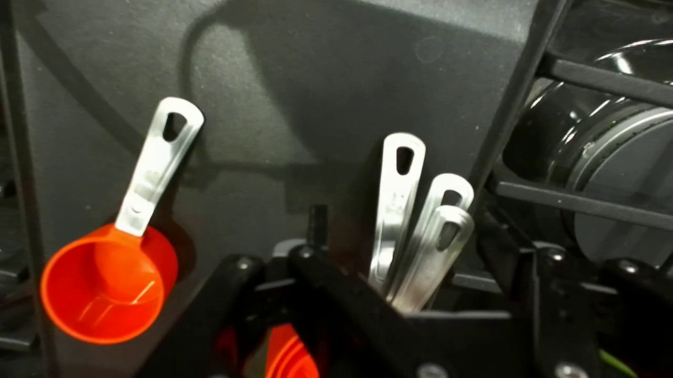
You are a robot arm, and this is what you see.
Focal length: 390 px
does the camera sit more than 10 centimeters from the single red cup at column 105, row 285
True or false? True.
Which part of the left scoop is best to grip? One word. Handle
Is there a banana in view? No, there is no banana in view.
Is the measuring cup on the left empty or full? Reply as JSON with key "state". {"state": "empty"}
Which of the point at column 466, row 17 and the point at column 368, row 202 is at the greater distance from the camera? That would be the point at column 368, row 202.
